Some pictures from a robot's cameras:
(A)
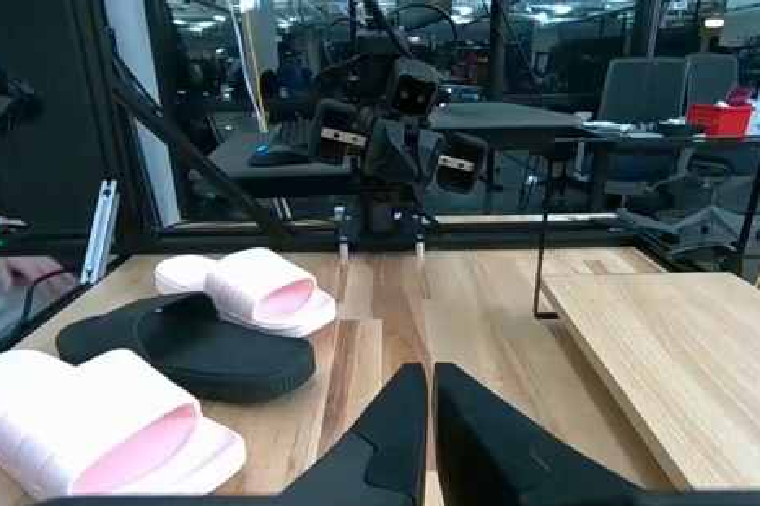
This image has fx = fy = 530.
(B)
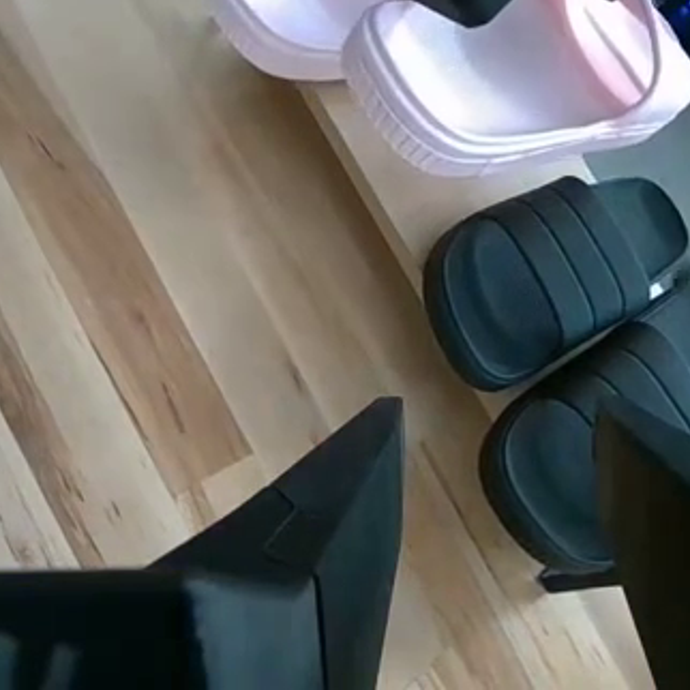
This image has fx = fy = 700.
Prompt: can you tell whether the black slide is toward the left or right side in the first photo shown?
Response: left

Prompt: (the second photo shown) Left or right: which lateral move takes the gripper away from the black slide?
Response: left

